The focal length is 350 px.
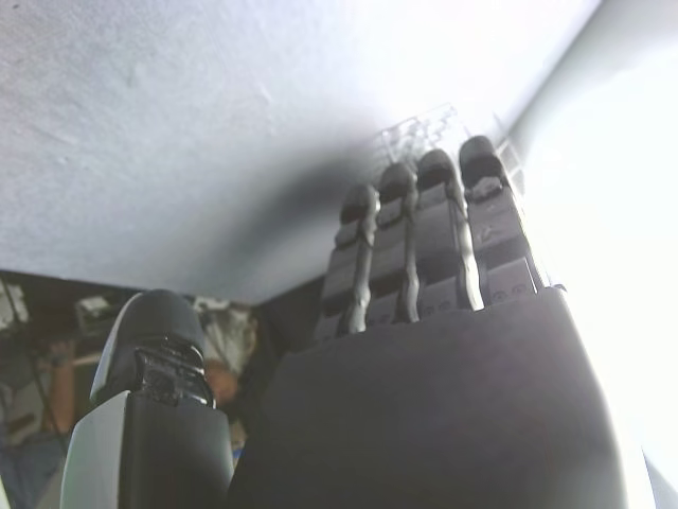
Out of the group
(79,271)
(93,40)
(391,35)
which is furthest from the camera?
(79,271)

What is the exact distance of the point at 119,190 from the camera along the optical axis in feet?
0.881

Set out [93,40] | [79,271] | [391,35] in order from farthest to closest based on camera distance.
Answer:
[79,271]
[391,35]
[93,40]

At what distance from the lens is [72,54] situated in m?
0.162

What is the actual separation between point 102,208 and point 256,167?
12.9cm

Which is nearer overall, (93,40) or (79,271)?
(93,40)

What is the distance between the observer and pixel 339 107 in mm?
296

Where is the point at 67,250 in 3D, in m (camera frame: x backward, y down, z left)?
(-0.309, -0.018, 0.264)

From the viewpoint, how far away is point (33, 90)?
168 millimetres

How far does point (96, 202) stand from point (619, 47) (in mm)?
521

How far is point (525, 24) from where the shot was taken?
312mm

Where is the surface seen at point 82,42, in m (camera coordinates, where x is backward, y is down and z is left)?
(-0.159, -0.107, 0.131)

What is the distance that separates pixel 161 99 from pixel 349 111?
0.152m

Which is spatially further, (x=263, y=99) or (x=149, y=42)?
(x=263, y=99)

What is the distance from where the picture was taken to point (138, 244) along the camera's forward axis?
35.8 cm

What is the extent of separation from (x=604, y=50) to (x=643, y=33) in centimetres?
4.1

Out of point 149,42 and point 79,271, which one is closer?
point 149,42

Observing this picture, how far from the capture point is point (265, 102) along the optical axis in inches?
9.87

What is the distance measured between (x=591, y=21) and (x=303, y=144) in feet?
1.095

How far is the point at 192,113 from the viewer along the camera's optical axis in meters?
0.230

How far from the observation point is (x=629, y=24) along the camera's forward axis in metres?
0.340

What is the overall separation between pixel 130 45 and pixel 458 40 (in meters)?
0.240

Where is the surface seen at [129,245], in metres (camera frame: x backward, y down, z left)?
(-0.350, -0.025, 0.234)
